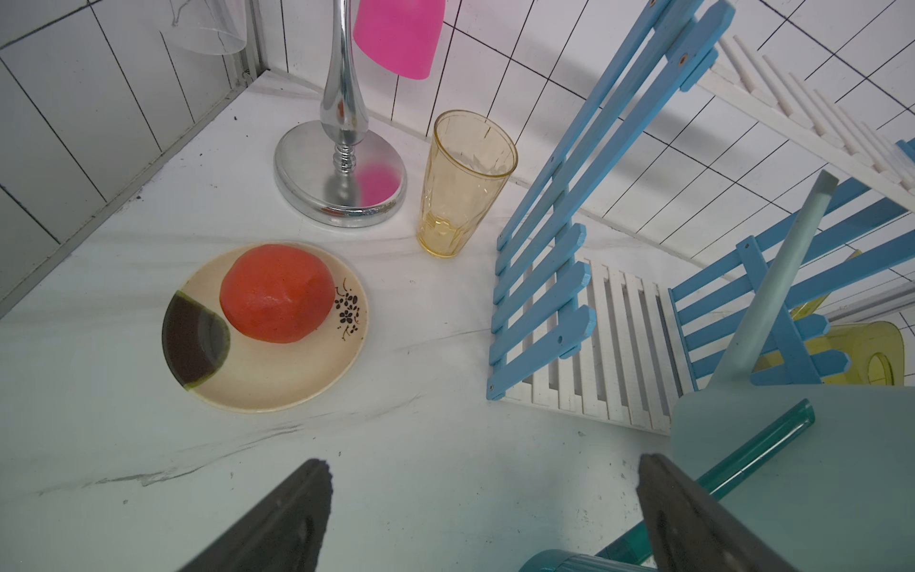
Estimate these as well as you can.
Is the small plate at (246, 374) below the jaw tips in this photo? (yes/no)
no

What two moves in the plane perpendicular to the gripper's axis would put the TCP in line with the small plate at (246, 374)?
left by 18.3 cm, then down by 9.0 cm

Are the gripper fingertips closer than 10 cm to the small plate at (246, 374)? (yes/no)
no

